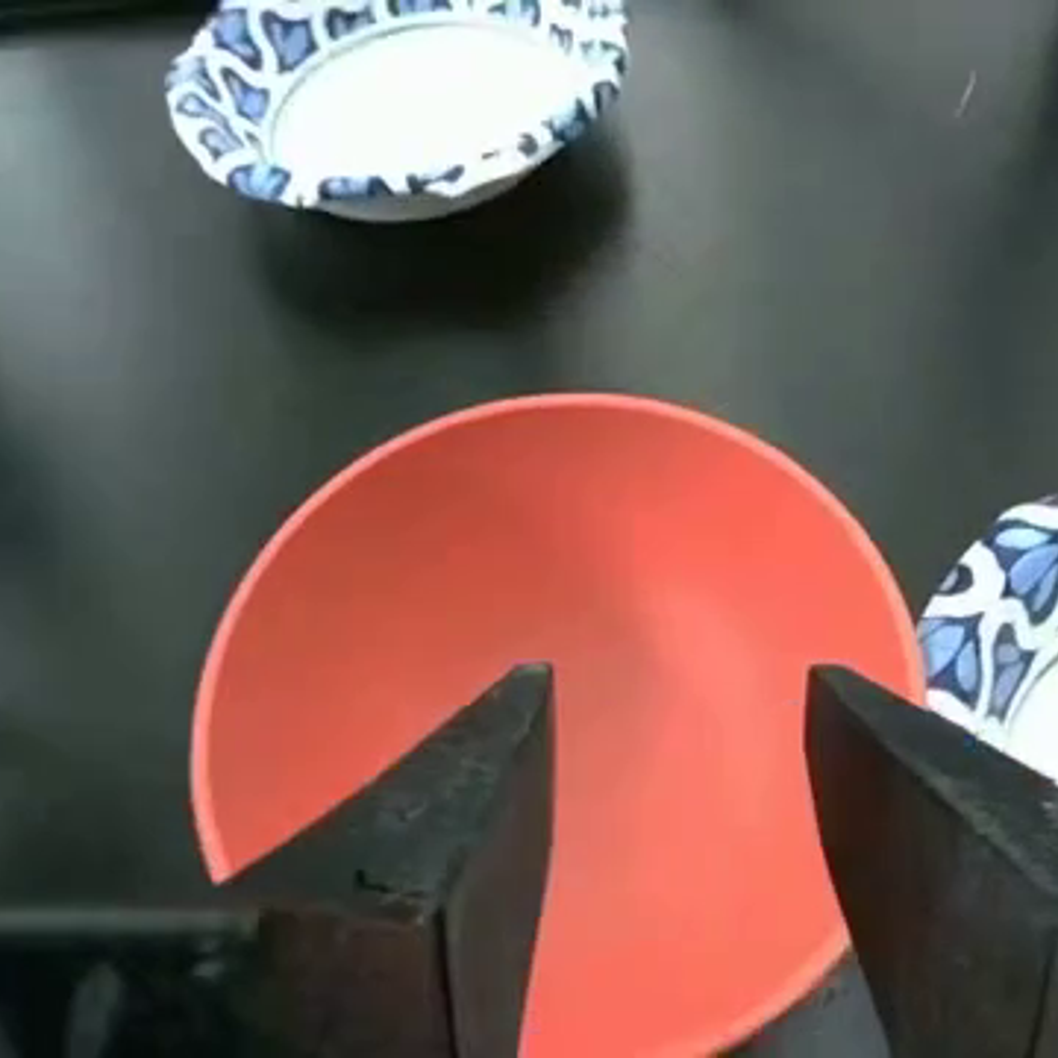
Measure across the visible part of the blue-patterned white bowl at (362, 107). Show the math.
True size ≈ 16.7 cm
Edge pixels: (171, 110), (603, 110)
Apparent size = 603 - 171 = 432 px
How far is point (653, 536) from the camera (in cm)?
25.6
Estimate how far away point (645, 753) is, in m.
0.24
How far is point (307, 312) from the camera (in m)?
0.36
